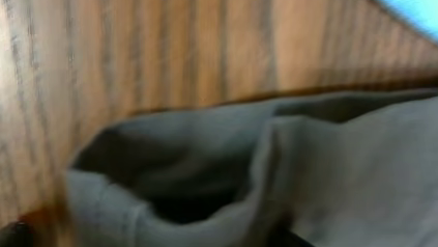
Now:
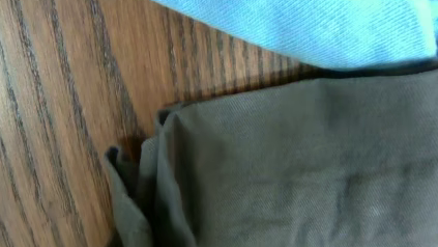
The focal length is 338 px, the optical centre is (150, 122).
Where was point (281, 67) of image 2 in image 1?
[431, 59]
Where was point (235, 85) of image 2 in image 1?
[382, 69]
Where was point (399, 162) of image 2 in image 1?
out of view
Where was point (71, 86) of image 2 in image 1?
[223, 46]
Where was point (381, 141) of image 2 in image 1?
out of view
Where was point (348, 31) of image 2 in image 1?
out of view
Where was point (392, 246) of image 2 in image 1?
out of view
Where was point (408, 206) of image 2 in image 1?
out of view
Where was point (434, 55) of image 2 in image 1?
out of view
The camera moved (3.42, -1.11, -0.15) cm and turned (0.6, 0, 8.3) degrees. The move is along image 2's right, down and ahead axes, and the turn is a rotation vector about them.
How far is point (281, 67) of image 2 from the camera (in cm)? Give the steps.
Match in image 1: (431, 59)
Lens distortion: too large to triangulate
Estimated depth ~ 8.2 cm
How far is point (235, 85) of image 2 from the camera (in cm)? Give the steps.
Match in image 1: (382, 69)
Lens distortion: small
With the camera's turn undone = (382, 69) rotated by (-0.6, 0, -8.3) degrees = (372, 40)
Disparity in x = 372 - 235 = 137 px
Pixels from centre = 372 - 150 = 222 px
Depth = (focal length * move right - pixels from centre * move ahead) / disparity = (338 * 3.42 - 222 * (-0.15)) / 137 = (1155.96 - (-33.3)) / 137 = 1189.26 / 137 = 8.7 cm
